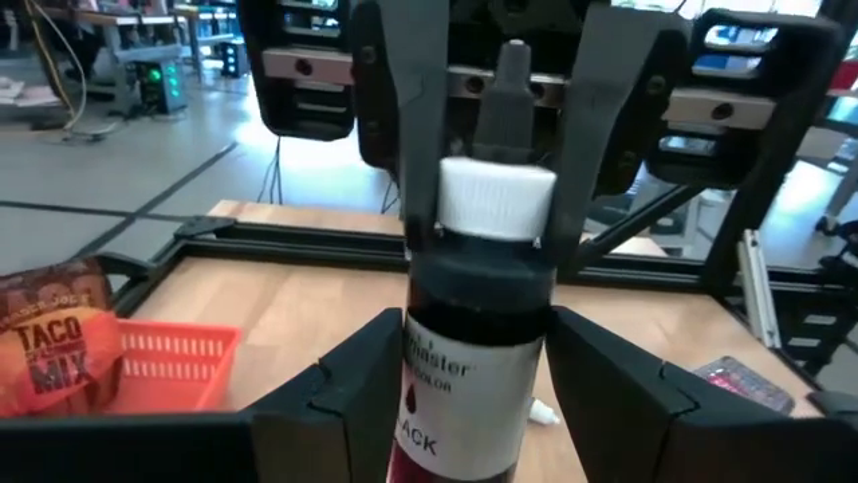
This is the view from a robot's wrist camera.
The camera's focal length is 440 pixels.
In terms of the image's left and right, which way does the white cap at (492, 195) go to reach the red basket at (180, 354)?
left
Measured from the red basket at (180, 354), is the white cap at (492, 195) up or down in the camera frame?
up
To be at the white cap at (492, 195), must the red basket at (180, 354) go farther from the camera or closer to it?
closer
